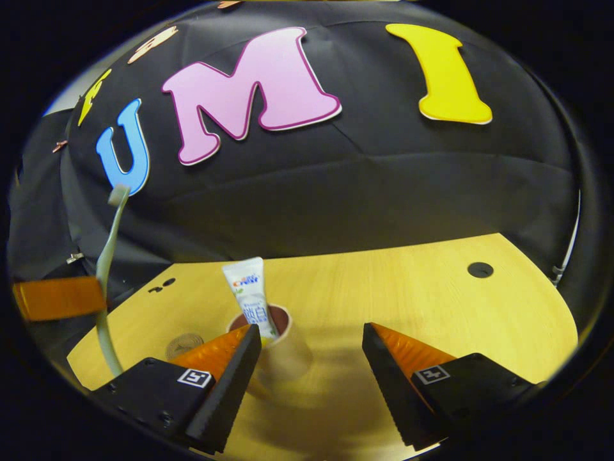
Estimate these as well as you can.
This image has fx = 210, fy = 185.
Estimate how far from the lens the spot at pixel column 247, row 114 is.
approx. 32.3 cm

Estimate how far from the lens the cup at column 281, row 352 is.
approx. 16.3 cm

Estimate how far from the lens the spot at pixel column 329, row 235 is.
approx. 46.4 cm

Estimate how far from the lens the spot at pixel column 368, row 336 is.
approx. 12.0 cm

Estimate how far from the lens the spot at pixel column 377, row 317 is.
approx. 25.8 cm

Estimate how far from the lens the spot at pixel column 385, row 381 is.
approx. 7.5 cm

